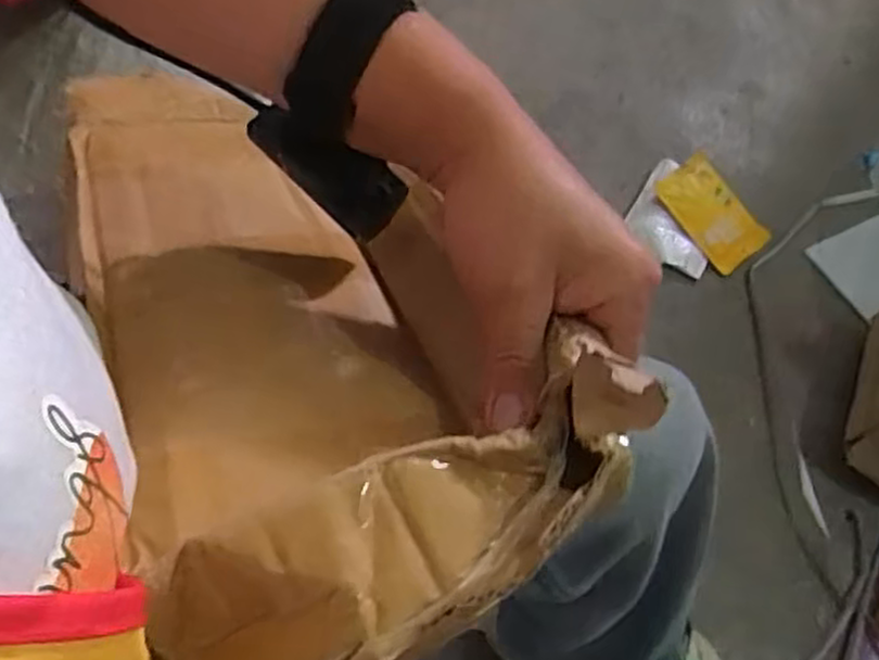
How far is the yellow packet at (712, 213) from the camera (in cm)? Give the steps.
Endpoints: (673, 170), (748, 259)
Actual size ≈ 16.1 cm
Size in the image = √((748 - 673)² + (259 - 170)²) = 116 px
Focal length ≈ 790 px
Distance from the camera = focal length × actual size / size in the image = 790 × 16.1 / 116 = 109.6 cm
